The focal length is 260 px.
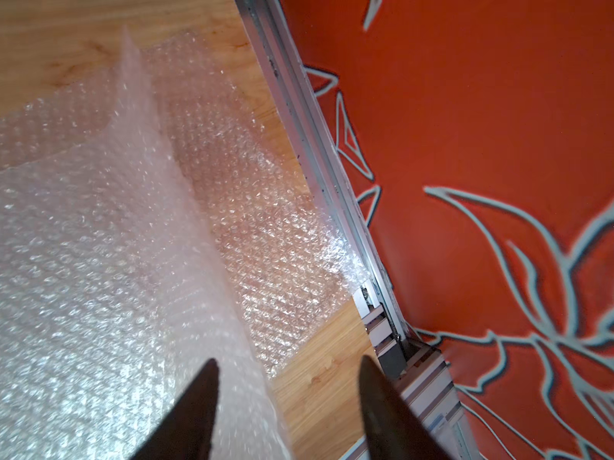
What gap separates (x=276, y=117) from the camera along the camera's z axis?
0.274 m

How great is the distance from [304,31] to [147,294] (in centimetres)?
32.3

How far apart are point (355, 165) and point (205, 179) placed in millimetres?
192

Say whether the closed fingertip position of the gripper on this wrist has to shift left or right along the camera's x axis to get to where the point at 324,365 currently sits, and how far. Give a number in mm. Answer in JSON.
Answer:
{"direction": "right", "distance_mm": 23}

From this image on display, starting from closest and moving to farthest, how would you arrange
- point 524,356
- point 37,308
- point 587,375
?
point 37,308, point 587,375, point 524,356

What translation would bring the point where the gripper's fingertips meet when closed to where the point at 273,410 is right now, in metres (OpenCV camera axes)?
(-0.028, 0.117, 0.160)

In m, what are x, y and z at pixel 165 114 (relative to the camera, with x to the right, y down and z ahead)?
(-0.131, -0.099, 0.226)

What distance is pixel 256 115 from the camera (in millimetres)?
263

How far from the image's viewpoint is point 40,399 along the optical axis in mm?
180

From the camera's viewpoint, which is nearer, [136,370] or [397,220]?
[136,370]

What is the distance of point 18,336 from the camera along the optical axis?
0.579 feet

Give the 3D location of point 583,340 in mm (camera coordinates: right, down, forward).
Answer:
(209, 78, 212)

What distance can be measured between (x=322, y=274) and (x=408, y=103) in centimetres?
17.8

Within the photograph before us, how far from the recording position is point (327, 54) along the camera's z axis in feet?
0.987

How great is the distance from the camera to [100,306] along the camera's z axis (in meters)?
0.198

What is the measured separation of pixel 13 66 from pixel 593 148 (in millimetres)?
409

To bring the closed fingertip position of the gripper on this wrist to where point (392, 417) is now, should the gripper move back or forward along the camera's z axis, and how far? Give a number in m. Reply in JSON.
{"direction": "back", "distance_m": 0.026}

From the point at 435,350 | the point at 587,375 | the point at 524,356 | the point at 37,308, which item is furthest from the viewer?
the point at 435,350

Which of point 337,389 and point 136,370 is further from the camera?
point 337,389

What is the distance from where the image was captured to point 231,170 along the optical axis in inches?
9.70

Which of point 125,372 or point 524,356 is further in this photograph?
point 524,356

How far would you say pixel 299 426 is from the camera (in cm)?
27.0

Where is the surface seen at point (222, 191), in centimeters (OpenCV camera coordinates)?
(-8.2, -3.5, 24.2)

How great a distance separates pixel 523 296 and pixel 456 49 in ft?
0.644

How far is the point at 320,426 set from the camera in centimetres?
28.1

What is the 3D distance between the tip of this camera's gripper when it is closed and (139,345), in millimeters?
180

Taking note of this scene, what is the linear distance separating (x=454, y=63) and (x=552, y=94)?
0.065 m
